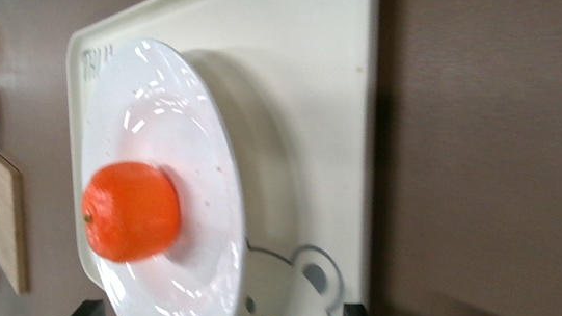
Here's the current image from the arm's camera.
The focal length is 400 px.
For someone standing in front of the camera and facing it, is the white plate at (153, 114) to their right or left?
right
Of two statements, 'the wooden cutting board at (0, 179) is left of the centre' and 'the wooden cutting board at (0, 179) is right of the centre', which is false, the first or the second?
the second
